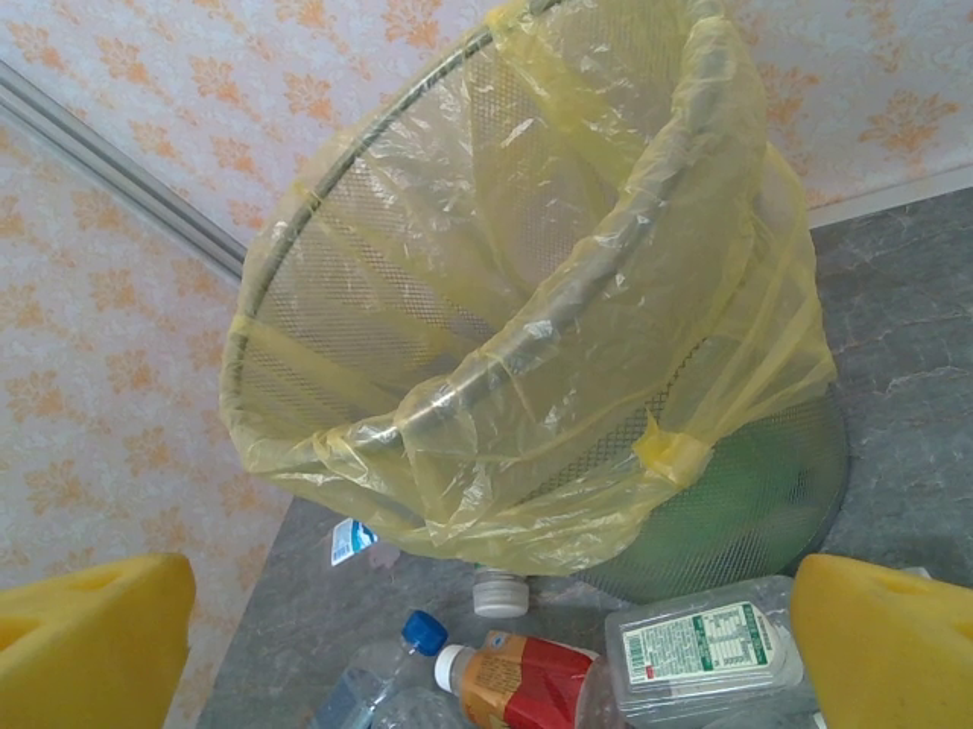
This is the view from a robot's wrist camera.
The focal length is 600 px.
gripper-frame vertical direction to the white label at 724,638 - down
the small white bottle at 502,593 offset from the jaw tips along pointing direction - 23.8 centimetres
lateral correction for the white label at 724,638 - right
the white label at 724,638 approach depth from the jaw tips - 13.4 centimetres
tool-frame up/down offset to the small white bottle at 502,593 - 26.2 centimetres down
